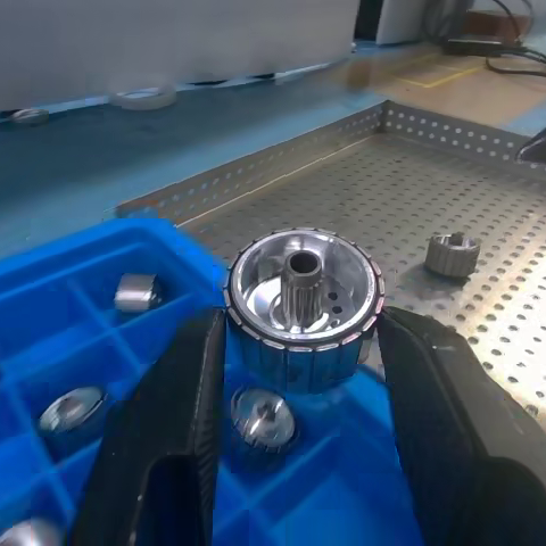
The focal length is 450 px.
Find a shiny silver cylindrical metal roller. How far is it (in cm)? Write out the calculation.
Position in the image: (452, 255)
Edge pixels: (428, 249), (477, 259)
Apparent size = √((477 − 428)² + (259 − 249)²) = 50 px
True size ≈ 3.5 cm
Depth = focal length × true size / apparent size = 450 × 3.5 / 50 = 31.5 cm
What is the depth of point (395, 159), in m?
0.513
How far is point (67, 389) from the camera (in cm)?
21.9
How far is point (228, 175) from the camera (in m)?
0.410
